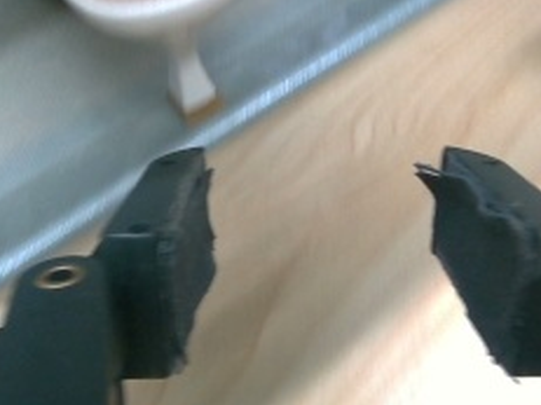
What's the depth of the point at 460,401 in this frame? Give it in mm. 160 mm
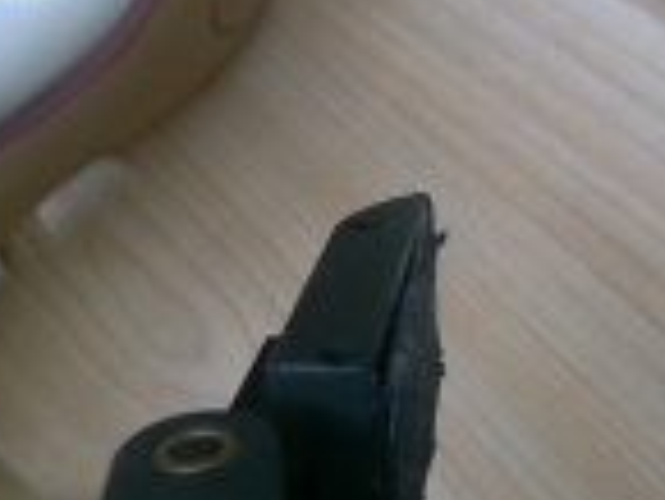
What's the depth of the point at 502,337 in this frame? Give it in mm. 177 mm
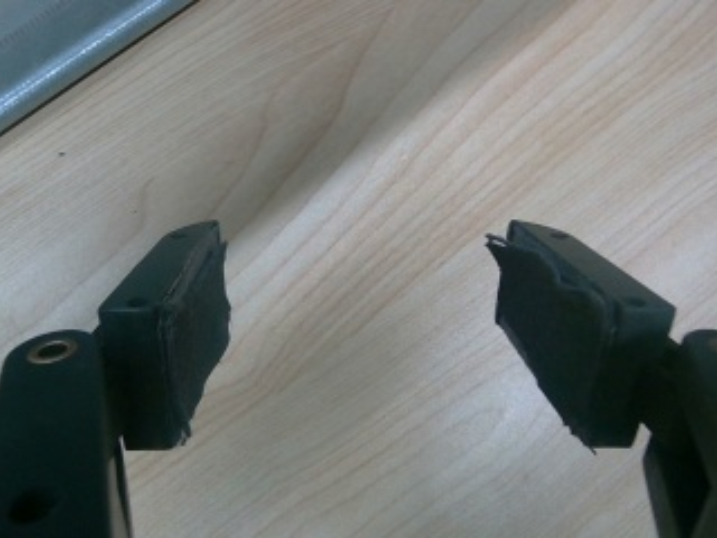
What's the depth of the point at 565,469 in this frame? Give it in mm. 157 mm
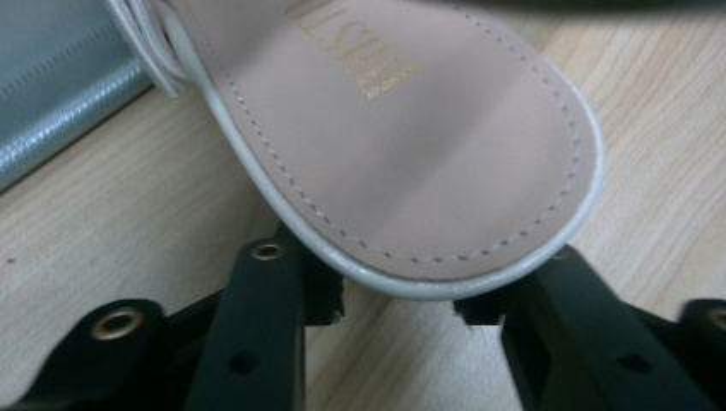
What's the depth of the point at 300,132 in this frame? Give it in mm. 83 mm
